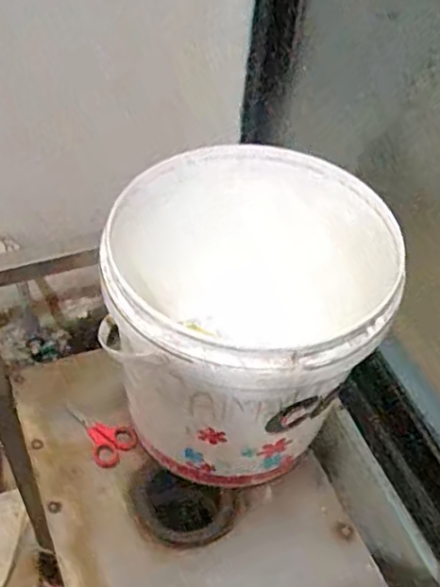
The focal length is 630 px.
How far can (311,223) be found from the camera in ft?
2.676

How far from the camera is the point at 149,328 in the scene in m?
0.596

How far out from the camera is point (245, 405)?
63.6 cm

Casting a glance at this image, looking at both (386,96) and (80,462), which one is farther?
(386,96)

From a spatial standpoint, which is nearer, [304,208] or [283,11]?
[304,208]

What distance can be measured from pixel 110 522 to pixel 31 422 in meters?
0.192

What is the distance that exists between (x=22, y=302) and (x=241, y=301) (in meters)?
0.592

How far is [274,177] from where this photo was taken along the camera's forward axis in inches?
30.58

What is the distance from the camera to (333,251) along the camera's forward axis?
83.4 cm

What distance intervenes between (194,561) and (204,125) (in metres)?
0.798

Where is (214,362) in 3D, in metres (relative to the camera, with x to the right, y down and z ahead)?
(-0.005, 0.064, 0.578)

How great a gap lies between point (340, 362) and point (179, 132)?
0.709 metres

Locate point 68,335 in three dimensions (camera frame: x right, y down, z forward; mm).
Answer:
(-334, 91, 1363)

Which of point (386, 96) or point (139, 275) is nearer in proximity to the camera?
point (139, 275)

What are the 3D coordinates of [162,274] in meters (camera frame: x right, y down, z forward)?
(-0.077, -0.025, 0.856)

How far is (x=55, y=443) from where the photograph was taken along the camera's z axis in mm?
815

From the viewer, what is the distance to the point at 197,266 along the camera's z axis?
85.9 cm

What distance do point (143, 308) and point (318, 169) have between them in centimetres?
29.5

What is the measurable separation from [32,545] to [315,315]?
2.968 feet

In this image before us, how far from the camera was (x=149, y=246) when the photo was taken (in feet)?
2.701

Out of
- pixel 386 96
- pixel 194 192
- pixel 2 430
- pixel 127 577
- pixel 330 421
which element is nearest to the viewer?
pixel 127 577

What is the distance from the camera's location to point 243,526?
2.464 feet

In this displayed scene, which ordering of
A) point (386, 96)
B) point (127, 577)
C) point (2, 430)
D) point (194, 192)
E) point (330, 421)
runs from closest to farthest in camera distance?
point (127, 577)
point (194, 192)
point (330, 421)
point (386, 96)
point (2, 430)
